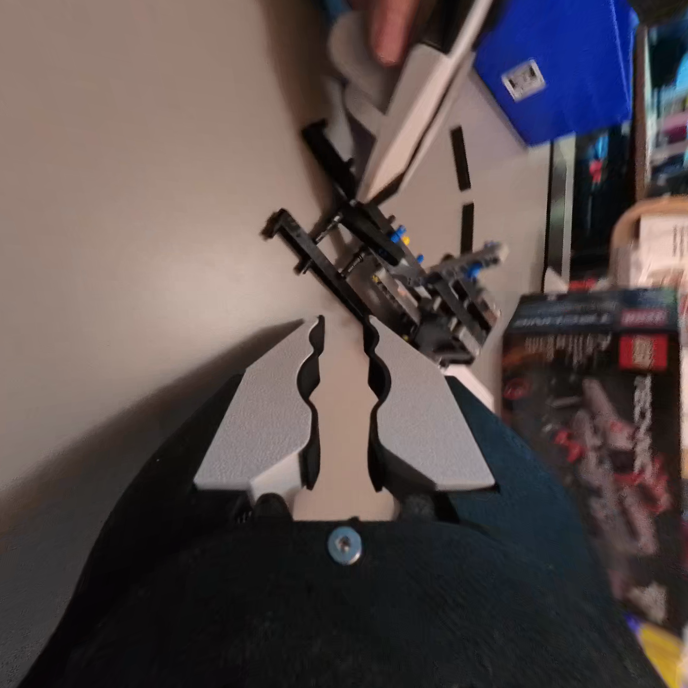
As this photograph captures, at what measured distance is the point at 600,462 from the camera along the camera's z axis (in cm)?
27.7

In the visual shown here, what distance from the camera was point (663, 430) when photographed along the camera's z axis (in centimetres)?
24.8

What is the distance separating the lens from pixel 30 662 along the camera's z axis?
91mm

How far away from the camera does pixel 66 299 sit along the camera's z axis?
97mm

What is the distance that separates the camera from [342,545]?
5.2 cm

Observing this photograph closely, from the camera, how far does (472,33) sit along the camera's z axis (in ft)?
0.421

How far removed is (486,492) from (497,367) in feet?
1.031

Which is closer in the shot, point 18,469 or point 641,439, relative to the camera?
point 18,469

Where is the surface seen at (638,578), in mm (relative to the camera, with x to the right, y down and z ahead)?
(260, 207, 255)

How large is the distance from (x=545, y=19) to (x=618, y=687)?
0.401 m

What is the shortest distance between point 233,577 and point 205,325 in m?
0.101

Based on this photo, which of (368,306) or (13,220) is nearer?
(13,220)

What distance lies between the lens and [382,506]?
0.662 ft

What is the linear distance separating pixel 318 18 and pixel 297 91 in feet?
0.170

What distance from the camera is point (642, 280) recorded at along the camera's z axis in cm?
34.9

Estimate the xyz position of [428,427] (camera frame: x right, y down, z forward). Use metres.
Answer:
(0.022, 0.022, 0.076)

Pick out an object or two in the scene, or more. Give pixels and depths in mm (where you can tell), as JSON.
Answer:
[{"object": "blue bin", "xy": [551, 67], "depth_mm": 286}, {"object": "model", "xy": [372, 275]}, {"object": "lego box", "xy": [588, 409], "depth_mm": 285}]

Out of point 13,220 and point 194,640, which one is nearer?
point 194,640
